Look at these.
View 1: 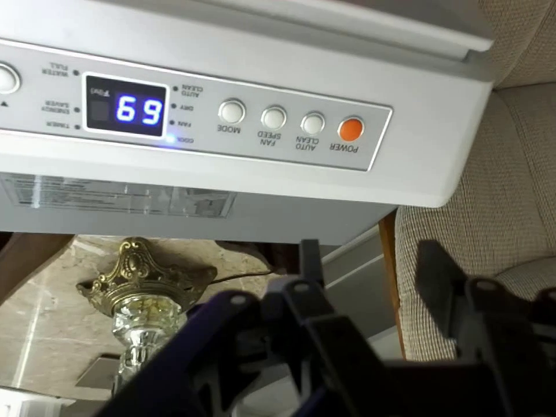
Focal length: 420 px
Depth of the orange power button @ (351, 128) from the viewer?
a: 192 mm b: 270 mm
b: 270 mm

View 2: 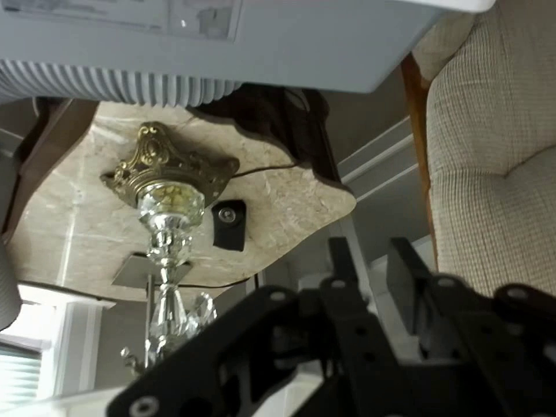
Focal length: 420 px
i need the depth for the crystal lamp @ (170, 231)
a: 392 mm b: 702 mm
b: 702 mm

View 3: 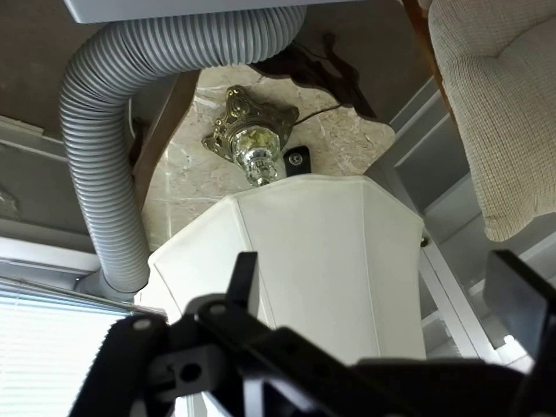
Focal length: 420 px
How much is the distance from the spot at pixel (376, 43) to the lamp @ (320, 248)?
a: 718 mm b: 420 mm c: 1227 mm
c: 1227 mm

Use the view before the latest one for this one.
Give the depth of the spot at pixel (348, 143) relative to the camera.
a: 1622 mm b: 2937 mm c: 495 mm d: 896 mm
a: 1622 mm

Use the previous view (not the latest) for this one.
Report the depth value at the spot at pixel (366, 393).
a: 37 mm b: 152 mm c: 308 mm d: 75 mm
d: 75 mm

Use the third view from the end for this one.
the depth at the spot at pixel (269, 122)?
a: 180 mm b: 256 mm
b: 256 mm

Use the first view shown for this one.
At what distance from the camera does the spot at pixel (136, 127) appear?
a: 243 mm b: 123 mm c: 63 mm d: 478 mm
a: 243 mm

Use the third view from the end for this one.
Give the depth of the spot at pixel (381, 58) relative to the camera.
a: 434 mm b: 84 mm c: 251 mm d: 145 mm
c: 251 mm

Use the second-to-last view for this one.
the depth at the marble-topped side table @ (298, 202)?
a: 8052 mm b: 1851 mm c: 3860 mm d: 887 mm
d: 887 mm

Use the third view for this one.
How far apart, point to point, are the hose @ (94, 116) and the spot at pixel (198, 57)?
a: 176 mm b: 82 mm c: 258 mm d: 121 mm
c: 258 mm

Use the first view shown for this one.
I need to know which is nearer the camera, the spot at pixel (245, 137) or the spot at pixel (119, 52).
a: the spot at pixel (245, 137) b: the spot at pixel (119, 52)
b: the spot at pixel (119, 52)

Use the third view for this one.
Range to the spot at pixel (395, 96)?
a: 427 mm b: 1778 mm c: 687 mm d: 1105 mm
b: 1778 mm

